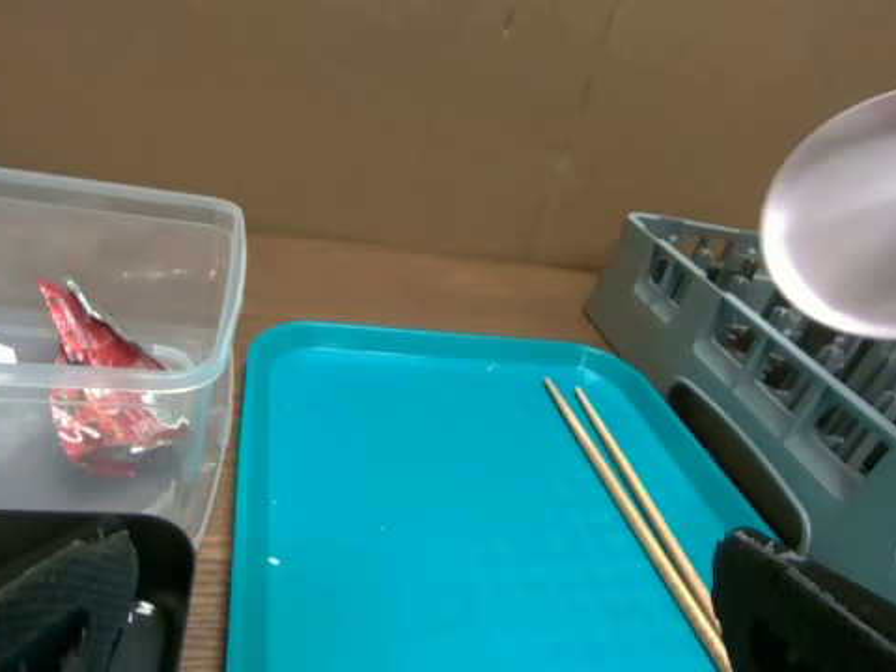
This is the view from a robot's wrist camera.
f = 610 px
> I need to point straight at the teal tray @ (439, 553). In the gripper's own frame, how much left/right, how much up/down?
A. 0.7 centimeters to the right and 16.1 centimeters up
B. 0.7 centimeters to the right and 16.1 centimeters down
B.
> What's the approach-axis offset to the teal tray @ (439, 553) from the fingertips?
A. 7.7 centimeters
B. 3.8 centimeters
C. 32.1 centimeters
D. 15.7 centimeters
D.
